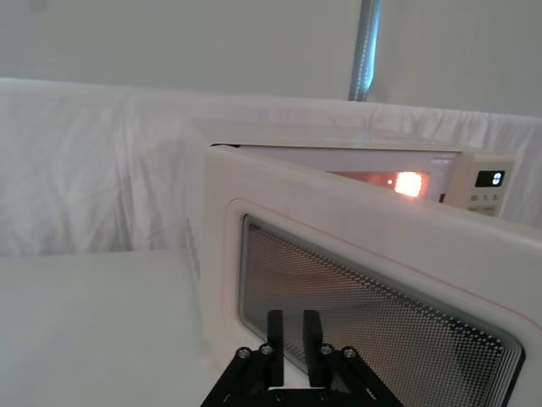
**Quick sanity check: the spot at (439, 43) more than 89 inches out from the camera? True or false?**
false

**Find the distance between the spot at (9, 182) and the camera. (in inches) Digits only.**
24.0

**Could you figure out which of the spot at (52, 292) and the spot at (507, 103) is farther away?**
spot at (507, 103)

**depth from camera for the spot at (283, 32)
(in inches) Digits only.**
35.5

